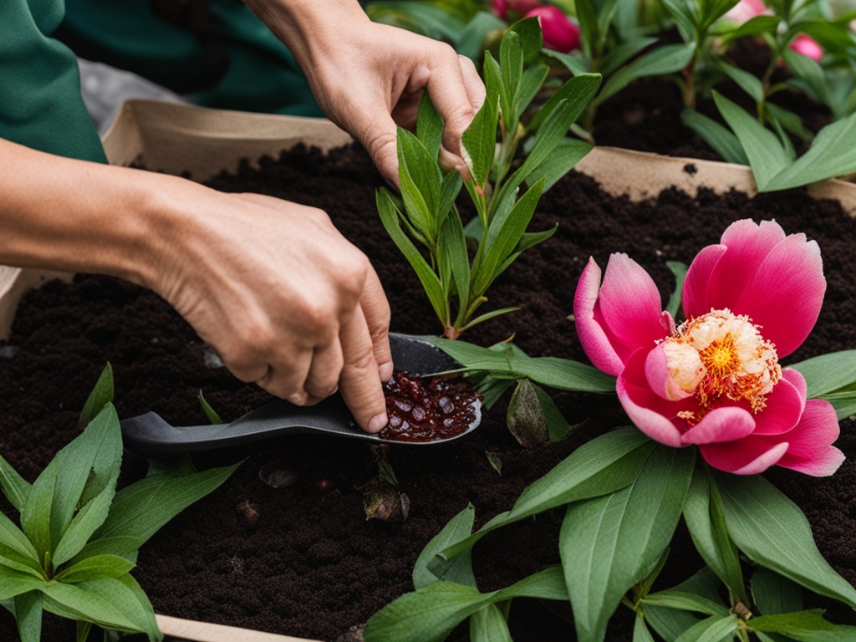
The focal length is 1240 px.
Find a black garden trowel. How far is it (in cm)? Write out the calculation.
Position in the image: (288, 414)
Edge pixels: (129, 447), (458, 367)
Span in the image = √((458 − 129)² + (447 − 367)²) = 339 px
Physical span ≈ 23.4 cm
Depth = focal length × physical span ÷ span in the image = 1240 × 23.4 ÷ 339 = 85.6 cm
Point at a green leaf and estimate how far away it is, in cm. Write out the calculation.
Position in the image: (569, 483)
Edge pixels: (429, 565), (649, 440)
Span in the image = √((649 − 429)² + (565 − 440)²) = 253 px
Physical span ≈ 16.0 cm
Depth = focal length × physical span ÷ span in the image = 1240 × 16.0 ÷ 253 = 78.4 cm
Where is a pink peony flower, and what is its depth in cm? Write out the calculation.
Position in the image: (717, 350)
Edge pixels: (589, 260), (843, 456)
Span in the image = √((843 − 589)² + (456 − 260)²) = 321 px
Physical span ≈ 20.3 cm
Depth = focal length × physical span ÷ span in the image = 1240 × 20.3 ÷ 321 = 78.4 cm
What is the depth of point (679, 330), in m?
0.819
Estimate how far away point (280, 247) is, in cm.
73.5
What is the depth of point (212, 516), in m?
0.871
